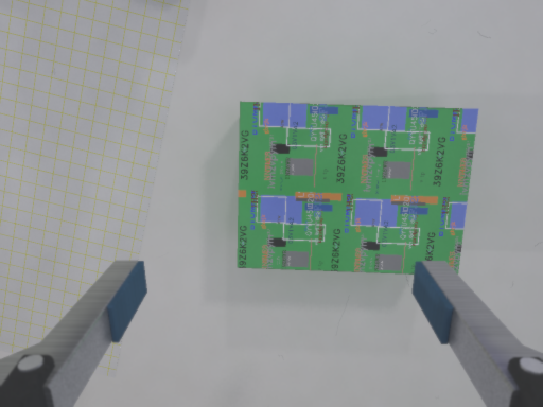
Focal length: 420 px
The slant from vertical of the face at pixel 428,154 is 90°.
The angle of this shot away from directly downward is 11°.
